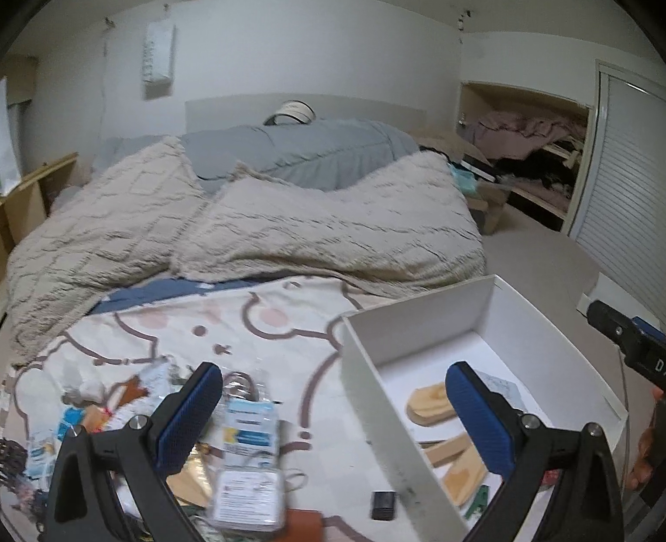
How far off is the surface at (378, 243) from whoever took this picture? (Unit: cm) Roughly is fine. 50 centimeters
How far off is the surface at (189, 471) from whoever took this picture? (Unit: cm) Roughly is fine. 19 centimeters
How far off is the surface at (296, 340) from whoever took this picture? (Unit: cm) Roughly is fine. 39 centimeters
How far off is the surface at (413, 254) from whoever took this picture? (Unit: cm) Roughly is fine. 47 centimeters
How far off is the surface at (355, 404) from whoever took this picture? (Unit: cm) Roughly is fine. 29 centimeters
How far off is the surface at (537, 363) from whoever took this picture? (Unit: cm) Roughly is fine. 29 centimeters
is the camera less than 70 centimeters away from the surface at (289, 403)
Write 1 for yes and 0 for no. 1
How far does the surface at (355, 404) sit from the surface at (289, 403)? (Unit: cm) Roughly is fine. 8 centimeters
